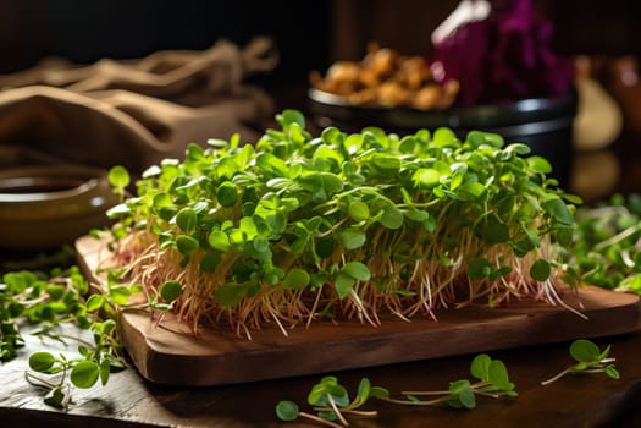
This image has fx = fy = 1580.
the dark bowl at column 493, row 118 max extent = 15.5 centimeters
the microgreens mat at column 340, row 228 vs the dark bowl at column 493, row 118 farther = the dark bowl
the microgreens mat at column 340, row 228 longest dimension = 20.0 centimeters
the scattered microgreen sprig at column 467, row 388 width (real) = 2.0 centimeters
